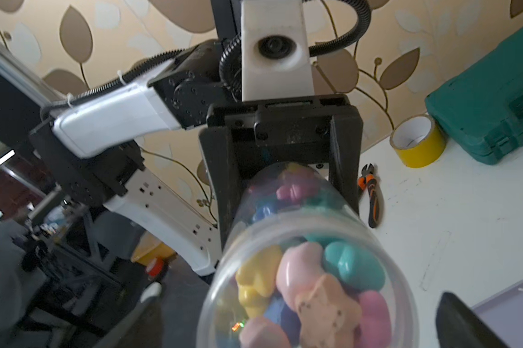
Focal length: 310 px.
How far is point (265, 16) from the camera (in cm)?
17.0
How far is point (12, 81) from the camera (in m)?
0.729
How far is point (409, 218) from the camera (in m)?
0.514
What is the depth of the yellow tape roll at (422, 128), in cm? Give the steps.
Physical size ~ 10.0 cm
Opposite edges: (404, 121), (433, 161)
Size in the image = sqrt((433 - 404)**2 + (161 - 121)**2) = 49 px
Distance from the camera = focal length * physical size / size in the image = 310 * 10.0 / 49 = 63.3 cm
